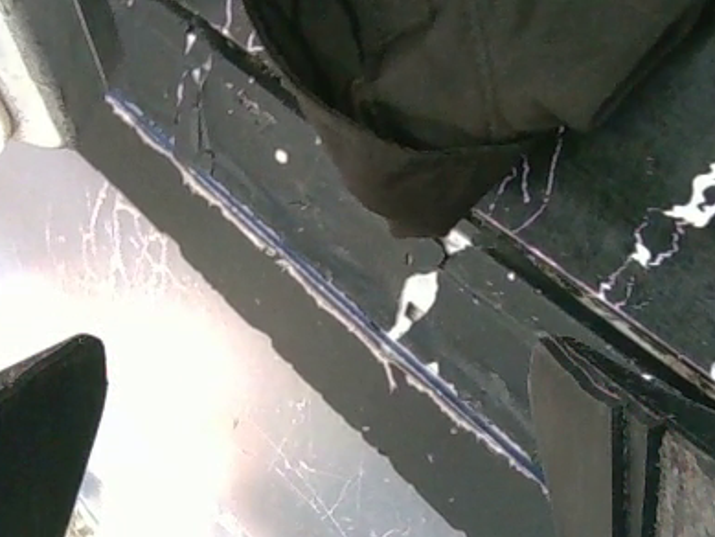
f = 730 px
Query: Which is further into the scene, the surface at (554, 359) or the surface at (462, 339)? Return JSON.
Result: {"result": "surface at (462, 339)"}
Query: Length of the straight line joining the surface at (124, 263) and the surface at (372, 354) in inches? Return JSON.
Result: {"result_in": 8.4}
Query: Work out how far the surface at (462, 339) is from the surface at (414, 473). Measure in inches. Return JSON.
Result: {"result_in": 2.9}
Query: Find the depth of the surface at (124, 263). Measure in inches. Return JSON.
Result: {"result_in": 17.8}
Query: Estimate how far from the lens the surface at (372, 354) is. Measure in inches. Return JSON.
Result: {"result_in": 12.1}
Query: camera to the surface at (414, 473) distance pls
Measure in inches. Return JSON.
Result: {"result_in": 12.2}
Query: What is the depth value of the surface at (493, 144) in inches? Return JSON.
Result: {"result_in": 7.5}
